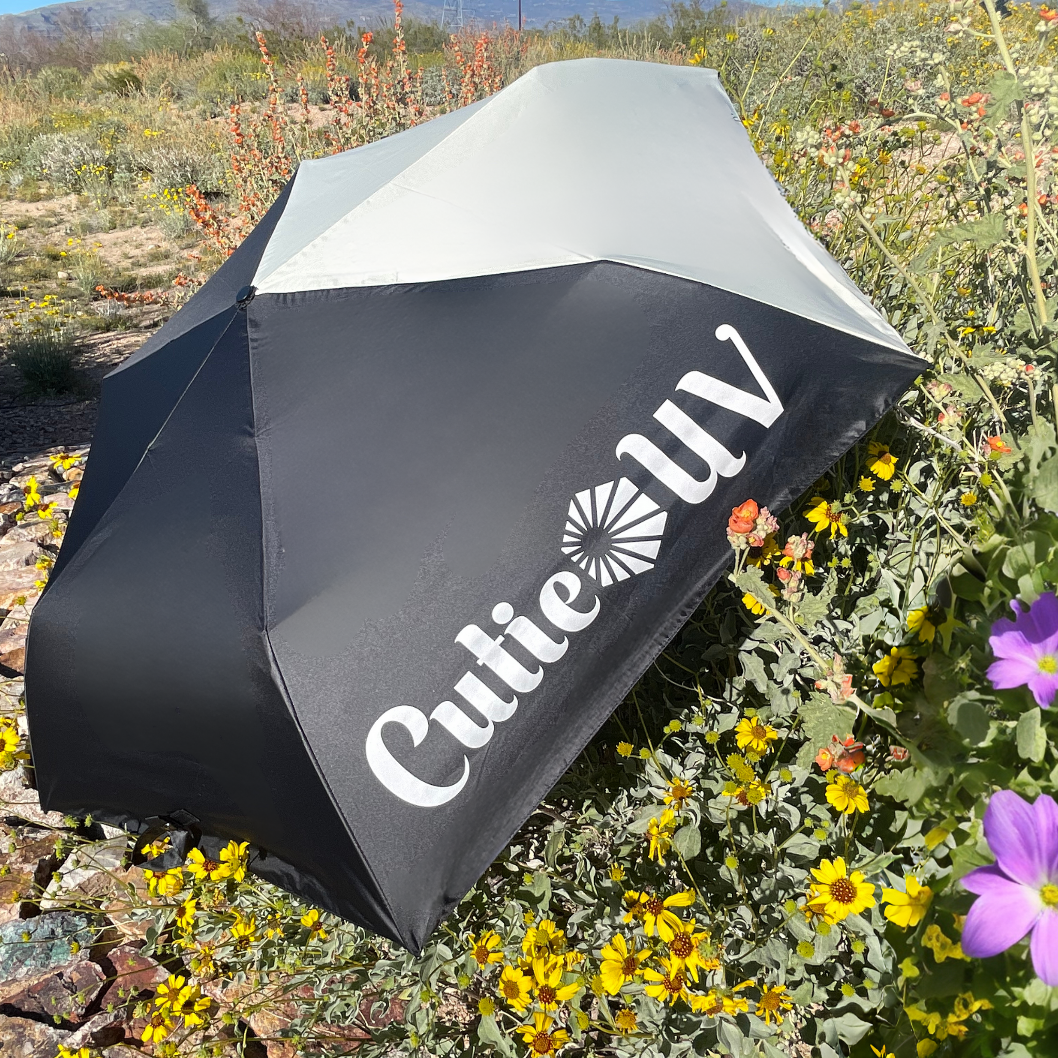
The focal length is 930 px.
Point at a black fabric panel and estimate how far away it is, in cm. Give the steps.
Position in the image: (492, 516)
Edges: (317, 760), (698, 283)
Apparent span = √((698 - 317)² + (760 - 283)²) = 610 px
Actual span ≈ 47.9 cm
Depth = focal length × actual span / apparent span = 930 × 47.9 / 610 = 73.0 cm
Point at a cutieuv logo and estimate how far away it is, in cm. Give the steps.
Position in the image: (564, 599)
Edges: (394, 794), (759, 366)
Apparent span = √((759 - 394)² + (794 - 366)²) = 563 px
Actual span ≈ 43.2 cm
Depth = focal length × actual span / apparent span = 930 × 43.2 / 563 = 71.4 cm
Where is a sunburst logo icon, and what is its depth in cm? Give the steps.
Position in the image: (613, 531)
Edges: (578, 565), (649, 496)
Apparent span = √((649 - 578)² + (565 - 496)²) = 99 px
Actual span ≈ 7.7 cm
Depth = focal length × actual span / apparent span = 930 × 7.7 / 99 = 72.3 cm
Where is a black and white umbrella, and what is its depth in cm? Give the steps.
Position in the image: (439, 485)
Edges: (115, 821), (750, 148)
Apparent span = √((750 - 115)² + (821 - 148)²) = 925 px
Actual span ≈ 74.7 cm
Depth = focal length × actual span / apparent span = 930 × 74.7 / 925 = 75.1 cm
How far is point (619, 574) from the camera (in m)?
0.722
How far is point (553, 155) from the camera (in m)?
0.917
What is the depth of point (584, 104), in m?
0.981
